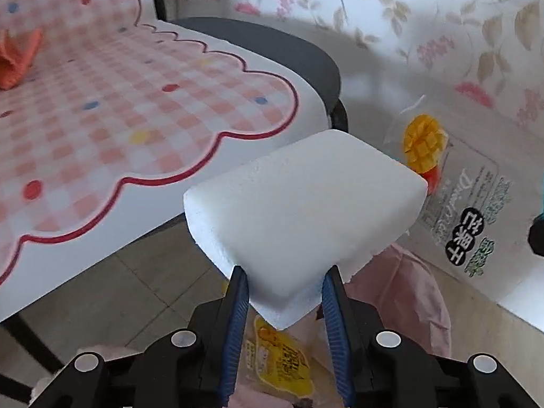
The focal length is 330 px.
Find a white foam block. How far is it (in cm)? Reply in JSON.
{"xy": [302, 206], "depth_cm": 12.9}
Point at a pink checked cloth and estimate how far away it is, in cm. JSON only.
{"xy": [96, 111], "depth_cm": 22.9}
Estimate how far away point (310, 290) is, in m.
0.110
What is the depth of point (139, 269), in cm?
63.9
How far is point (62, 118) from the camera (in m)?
0.220
